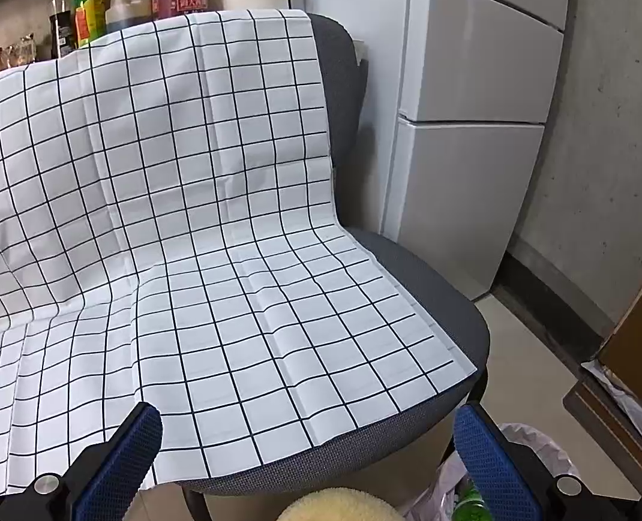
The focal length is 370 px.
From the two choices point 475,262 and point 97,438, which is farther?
point 475,262

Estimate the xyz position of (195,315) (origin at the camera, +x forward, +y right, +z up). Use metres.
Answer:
(0.426, -0.152, -0.064)

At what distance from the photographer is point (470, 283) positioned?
1.05m

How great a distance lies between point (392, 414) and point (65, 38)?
3.164ft

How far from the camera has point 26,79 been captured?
31.7 centimetres

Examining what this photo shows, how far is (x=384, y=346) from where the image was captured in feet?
1.30

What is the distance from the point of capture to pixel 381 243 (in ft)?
1.85

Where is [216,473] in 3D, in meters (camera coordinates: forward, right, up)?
(0.266, -0.088, -0.178)

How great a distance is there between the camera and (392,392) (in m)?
0.35

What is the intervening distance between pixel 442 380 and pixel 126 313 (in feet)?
1.28

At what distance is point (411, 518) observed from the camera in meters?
0.47

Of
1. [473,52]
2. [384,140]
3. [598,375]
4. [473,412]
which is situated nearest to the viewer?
[473,412]

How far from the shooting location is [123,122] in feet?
1.33

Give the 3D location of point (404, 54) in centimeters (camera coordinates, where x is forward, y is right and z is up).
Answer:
(55.3, 14.4, 35.6)

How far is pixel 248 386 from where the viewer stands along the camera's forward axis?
1.140ft

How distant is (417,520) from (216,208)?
56.9cm

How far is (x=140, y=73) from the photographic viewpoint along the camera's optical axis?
40.0 centimetres

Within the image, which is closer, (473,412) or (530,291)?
(473,412)

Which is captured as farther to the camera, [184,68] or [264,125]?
[264,125]

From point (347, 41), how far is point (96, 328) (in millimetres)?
560

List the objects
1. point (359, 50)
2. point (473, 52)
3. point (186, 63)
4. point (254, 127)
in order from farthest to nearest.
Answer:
1. point (359, 50)
2. point (473, 52)
3. point (254, 127)
4. point (186, 63)

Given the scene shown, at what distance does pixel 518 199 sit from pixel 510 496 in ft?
3.35

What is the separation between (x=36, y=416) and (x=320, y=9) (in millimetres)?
900
